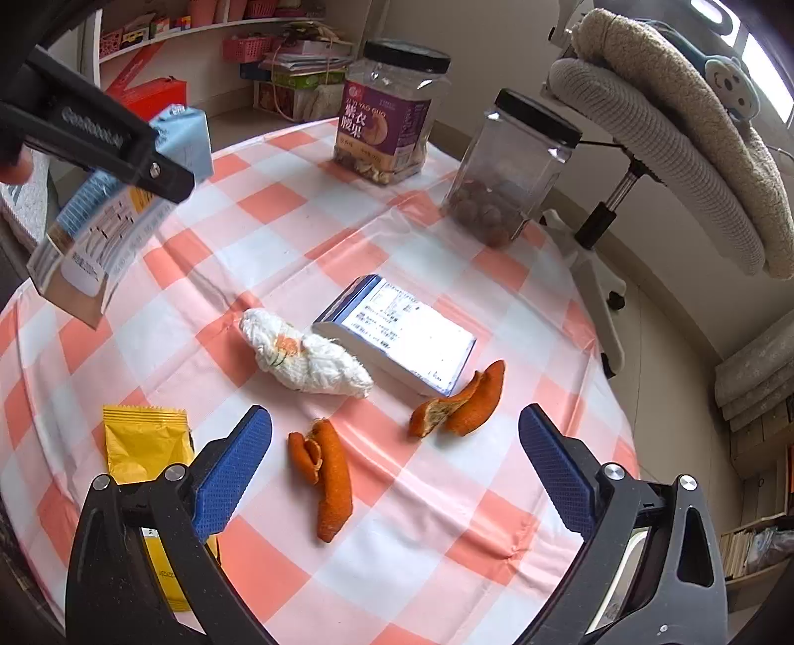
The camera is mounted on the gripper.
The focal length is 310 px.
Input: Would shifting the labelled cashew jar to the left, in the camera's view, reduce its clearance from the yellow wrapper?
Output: yes
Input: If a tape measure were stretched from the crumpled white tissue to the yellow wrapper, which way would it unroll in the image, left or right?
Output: left
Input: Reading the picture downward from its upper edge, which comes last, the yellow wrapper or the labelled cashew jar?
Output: the yellow wrapper
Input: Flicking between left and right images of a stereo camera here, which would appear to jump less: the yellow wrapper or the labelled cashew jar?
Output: the labelled cashew jar
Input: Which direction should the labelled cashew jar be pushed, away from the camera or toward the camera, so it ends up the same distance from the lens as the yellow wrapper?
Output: toward the camera
